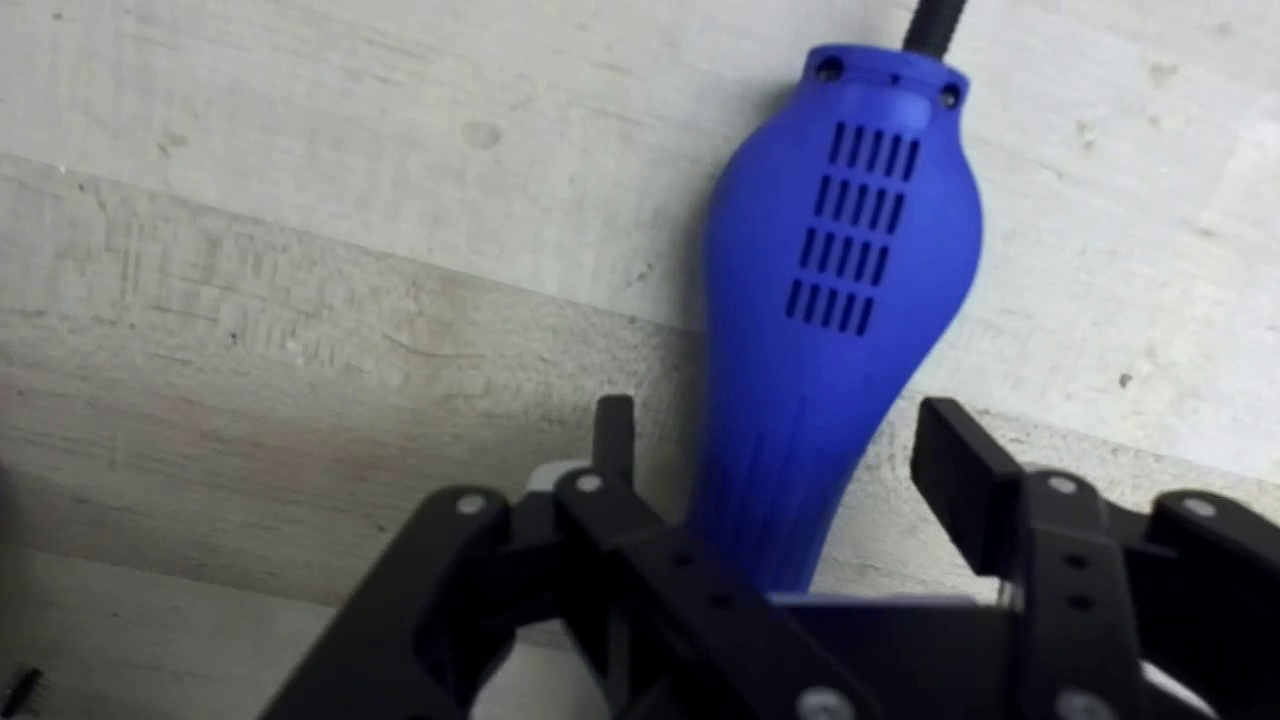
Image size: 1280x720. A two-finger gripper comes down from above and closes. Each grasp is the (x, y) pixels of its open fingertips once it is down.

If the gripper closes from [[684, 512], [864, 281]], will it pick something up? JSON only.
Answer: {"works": false, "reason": "finger_hits_object"}

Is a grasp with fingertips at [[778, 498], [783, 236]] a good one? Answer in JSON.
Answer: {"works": false, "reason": "too_narrow"}

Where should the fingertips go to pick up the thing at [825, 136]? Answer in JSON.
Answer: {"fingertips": [[643, 292], [953, 328]]}

